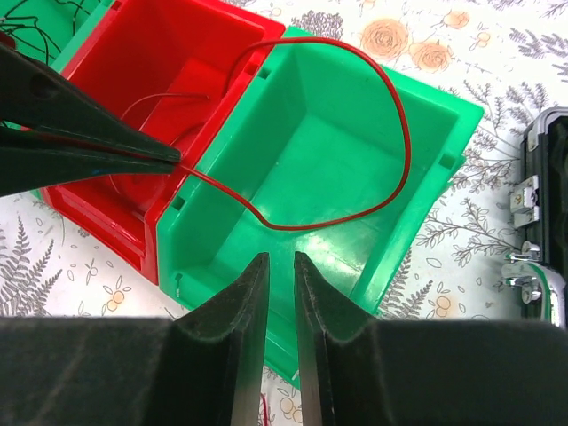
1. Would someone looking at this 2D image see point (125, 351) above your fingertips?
no
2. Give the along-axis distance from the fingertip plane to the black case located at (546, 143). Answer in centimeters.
8.7
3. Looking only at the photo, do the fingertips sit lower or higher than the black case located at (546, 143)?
lower
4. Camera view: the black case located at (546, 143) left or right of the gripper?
right
